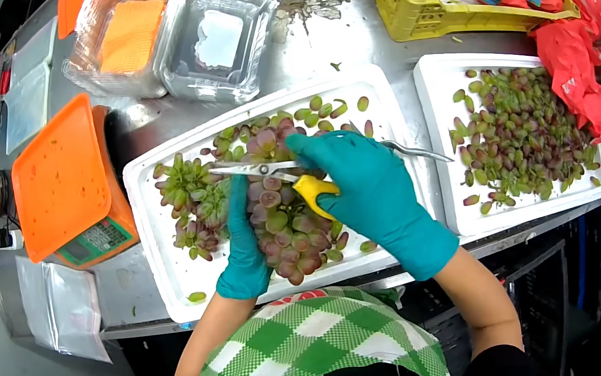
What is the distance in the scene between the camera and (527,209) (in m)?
0.427

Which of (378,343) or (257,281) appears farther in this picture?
(257,281)

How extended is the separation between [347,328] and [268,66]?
441 millimetres

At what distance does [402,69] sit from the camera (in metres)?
0.466

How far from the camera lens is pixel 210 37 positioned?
0.386 metres

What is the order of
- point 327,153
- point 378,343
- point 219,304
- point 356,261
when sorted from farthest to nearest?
point 356,261
point 219,304
point 327,153
point 378,343

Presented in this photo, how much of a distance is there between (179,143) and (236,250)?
0.246 meters

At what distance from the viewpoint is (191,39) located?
0.380 m

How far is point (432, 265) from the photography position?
9.01 inches

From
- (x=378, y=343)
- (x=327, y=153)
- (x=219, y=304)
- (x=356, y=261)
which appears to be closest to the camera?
(x=378, y=343)

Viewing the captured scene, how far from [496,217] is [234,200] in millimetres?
435

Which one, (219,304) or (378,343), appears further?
(219,304)

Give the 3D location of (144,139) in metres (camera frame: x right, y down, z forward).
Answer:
(-0.296, -0.104, 0.499)

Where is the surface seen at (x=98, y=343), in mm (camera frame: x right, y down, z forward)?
(-481, 347, 487)

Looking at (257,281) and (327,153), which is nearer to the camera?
(327,153)

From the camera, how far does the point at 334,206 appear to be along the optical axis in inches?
9.71

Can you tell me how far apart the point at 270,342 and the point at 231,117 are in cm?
33.9

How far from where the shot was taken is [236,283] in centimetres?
29.7

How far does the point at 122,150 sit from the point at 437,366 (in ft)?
1.991

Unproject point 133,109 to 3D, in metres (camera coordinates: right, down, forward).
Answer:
(-0.337, -0.174, 0.511)

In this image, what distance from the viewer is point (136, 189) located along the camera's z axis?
0.451 meters

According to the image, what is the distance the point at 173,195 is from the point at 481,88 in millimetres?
551

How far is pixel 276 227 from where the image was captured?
0.916 ft
